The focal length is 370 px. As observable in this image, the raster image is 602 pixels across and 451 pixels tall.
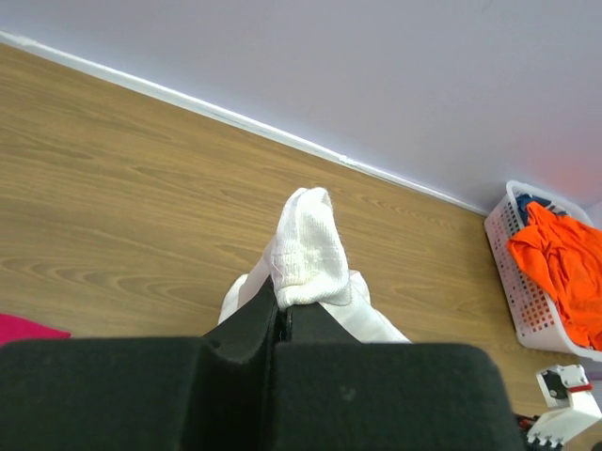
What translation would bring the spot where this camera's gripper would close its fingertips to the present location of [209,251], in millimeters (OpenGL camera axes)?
(-120, -10, -345)

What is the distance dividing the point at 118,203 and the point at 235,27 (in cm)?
29.4

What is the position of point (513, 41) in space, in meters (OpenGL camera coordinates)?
(0.299, 0.269, -0.519)

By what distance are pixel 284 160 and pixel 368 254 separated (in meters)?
0.215

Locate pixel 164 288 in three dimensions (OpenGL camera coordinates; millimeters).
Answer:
(-169, -71, -445)

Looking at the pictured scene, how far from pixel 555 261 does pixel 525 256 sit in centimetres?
9.2

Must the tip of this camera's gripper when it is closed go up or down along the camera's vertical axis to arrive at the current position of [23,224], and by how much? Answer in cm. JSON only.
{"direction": "up", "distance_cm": 2.5}

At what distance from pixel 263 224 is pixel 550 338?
0.505 metres

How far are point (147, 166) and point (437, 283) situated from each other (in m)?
0.514

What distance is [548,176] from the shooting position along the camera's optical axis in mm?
746

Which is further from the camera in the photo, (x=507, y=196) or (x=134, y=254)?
(x=507, y=196)

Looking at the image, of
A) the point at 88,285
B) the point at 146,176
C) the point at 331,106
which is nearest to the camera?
the point at 88,285

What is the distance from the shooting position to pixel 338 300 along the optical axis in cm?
10.8

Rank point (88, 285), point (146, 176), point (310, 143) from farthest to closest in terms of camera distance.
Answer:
point (310, 143) > point (146, 176) > point (88, 285)

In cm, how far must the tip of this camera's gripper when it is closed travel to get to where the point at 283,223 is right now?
4.3

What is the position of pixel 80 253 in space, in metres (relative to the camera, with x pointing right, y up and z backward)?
(-0.258, -0.027, -0.423)

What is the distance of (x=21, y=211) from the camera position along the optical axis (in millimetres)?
417

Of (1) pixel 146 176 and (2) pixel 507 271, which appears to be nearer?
(1) pixel 146 176

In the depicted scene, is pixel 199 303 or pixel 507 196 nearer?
pixel 199 303

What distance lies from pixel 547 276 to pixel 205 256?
556 millimetres

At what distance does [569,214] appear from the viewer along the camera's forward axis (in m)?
0.807

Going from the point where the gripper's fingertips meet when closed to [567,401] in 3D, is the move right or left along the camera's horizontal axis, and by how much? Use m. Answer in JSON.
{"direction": "right", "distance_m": 0.247}

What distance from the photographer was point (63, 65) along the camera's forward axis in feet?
1.787

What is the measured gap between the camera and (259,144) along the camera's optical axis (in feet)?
2.072

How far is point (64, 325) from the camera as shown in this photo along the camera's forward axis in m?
0.382

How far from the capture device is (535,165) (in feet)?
2.367

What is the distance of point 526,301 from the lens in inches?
25.68
